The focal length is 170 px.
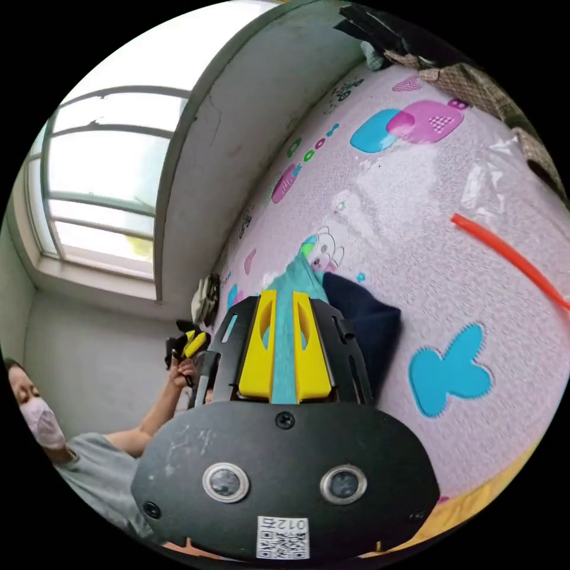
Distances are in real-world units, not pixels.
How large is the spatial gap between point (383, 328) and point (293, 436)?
0.16 meters

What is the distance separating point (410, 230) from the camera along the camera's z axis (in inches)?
6.61

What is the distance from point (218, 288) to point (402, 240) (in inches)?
38.55

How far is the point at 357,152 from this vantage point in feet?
0.83

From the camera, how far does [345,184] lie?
27.1 cm

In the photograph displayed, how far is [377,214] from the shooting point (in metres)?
0.21

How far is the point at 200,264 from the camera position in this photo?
3.909ft

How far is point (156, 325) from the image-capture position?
5.935 feet

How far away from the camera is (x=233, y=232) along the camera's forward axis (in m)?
0.95

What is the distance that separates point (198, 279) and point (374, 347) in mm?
1475

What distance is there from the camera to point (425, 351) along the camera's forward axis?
0.13m

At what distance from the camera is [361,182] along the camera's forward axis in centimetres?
24.1

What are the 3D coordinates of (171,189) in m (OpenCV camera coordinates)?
(-0.606, -0.530, 0.651)

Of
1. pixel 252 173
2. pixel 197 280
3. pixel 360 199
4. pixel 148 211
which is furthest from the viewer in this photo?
pixel 197 280

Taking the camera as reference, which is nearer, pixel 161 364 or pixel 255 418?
pixel 255 418

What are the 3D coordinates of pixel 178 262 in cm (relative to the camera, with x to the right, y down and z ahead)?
(-83.7, -21.8, 111.6)

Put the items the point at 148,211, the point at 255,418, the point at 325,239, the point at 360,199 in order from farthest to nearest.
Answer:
the point at 148,211 → the point at 325,239 → the point at 360,199 → the point at 255,418

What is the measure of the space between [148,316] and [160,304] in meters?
0.47

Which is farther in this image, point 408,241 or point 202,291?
point 202,291

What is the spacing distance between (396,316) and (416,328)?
0.095 feet

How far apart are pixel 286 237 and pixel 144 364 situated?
232.0 centimetres

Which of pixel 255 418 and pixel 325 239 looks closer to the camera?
pixel 255 418

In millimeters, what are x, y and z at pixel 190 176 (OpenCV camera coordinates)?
(-479, -570, 627)
